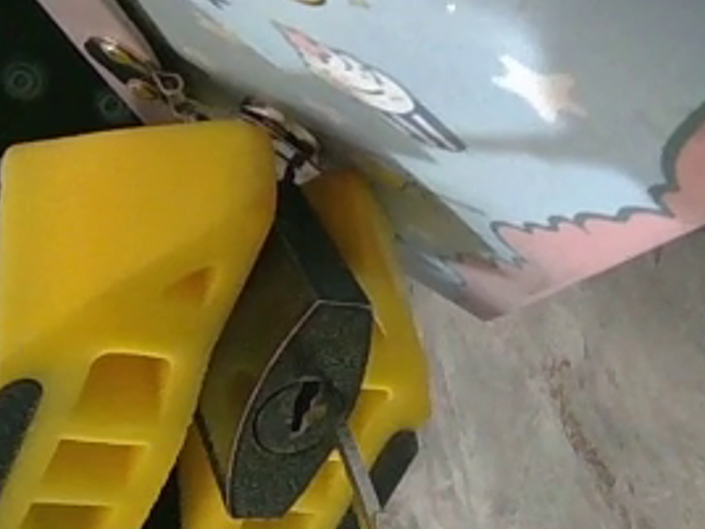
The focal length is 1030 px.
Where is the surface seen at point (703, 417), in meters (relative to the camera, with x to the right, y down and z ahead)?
(0.083, 0.036, 0.240)

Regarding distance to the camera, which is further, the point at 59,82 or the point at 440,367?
the point at 440,367

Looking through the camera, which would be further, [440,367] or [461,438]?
[440,367]

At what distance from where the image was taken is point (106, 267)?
117 mm

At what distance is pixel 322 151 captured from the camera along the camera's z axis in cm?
12.4

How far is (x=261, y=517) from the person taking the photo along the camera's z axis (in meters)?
0.136

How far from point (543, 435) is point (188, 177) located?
257 millimetres

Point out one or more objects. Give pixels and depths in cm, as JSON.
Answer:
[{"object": "key", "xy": [356, 482], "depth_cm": 12.5}, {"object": "dark padlock", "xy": [290, 364], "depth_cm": 11.7}]

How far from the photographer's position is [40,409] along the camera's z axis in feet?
0.398

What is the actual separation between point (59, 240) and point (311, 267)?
0.030 m

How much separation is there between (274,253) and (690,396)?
16.0cm

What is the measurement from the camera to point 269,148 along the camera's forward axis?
121mm

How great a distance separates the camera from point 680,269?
0.836 feet

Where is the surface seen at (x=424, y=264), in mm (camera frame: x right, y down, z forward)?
(10, 0, 143)

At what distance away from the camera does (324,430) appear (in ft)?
0.410

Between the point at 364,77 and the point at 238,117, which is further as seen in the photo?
the point at 238,117

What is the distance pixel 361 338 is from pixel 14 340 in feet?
0.126

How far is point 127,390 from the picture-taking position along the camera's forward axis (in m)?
0.126
